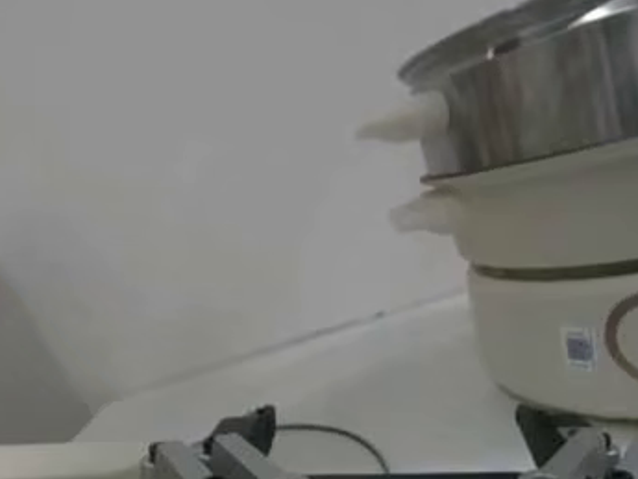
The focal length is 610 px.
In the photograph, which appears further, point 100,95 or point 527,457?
point 100,95

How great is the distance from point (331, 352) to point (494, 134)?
0.373m

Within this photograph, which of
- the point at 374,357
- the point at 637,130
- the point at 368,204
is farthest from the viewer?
the point at 368,204

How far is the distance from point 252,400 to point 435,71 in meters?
0.354

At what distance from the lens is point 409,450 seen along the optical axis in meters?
0.371

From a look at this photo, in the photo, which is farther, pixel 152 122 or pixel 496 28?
pixel 152 122

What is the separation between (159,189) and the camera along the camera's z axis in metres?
0.698

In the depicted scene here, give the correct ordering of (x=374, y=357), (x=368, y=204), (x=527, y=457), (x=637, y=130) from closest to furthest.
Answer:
(x=637, y=130) → (x=527, y=457) → (x=374, y=357) → (x=368, y=204)

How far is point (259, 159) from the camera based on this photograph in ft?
2.259

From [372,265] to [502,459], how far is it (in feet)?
1.271

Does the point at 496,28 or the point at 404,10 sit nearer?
the point at 496,28

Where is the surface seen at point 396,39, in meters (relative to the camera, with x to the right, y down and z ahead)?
(0.085, -0.213, 0.664)

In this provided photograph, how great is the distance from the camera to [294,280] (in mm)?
706

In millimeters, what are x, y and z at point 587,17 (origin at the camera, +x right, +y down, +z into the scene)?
(115, -95, 260)

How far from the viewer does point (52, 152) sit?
0.697 meters

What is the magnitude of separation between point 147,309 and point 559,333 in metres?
0.527

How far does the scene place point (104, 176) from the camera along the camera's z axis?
2.292ft

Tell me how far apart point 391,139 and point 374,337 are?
12.12 inches

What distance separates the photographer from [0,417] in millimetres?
746

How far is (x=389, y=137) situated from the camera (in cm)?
36.9

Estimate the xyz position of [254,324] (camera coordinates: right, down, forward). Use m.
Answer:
(-0.074, 0.100, 0.716)

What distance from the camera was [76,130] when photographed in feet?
2.272

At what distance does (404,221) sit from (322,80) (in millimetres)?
343
